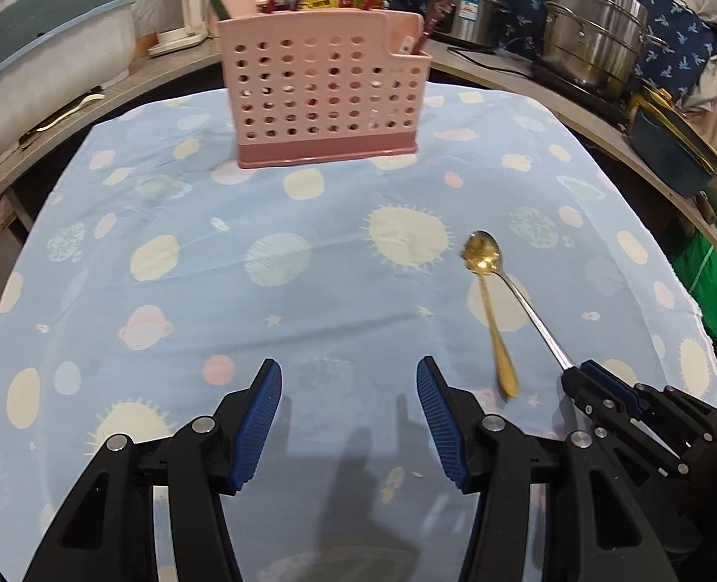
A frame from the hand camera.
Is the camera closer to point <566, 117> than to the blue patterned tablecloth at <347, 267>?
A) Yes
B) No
B
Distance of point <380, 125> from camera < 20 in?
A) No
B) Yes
B
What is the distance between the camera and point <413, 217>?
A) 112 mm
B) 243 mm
B
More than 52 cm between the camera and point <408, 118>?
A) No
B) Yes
A
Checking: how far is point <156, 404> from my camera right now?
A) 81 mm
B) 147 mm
B
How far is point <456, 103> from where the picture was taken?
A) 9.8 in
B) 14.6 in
B
